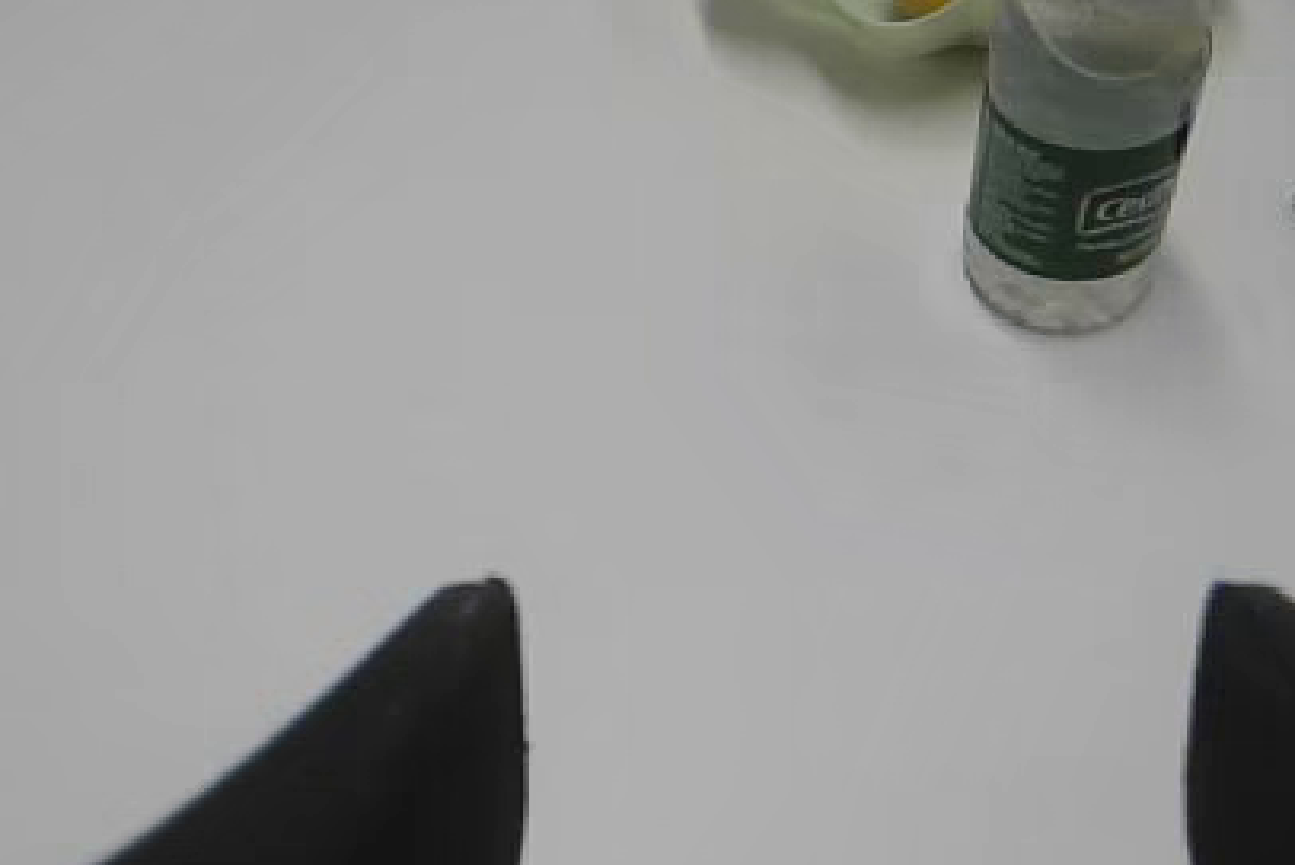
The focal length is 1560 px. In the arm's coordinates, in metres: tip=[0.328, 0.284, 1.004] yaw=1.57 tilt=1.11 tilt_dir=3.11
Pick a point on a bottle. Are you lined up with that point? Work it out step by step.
Bottle: pixel (1089, 110)
Spot straight below the gripper: below the picture
Error right in the picture ≈ 0.076 m
Error up in the picture ≈ 0.249 m
Picture right, in the arm's axes = (cos(yaw), sin(yaw)) = (cos(1.57), sin(1.57)) = (0.001, 1.000)
Picture up, in the arm's axes = (-sin(yaw), cos(yaw)) = (-1.000, 0.001)
Move = error right · picture right + error up · picture up = 0.076 · (0.001, 1.000) + 0.249 · (-1.000, 0.001) = (-0.249, 0.076) m
Target = tip + move = (0.328, 0.284) + (-0.249, 0.076) = (0.079, 0.360) m
Distance to move = √((-0.249)² + 0.076²) = 0.260 m
Lined up (within 0.02 m)? 0.260 ≥ 0.02, so no
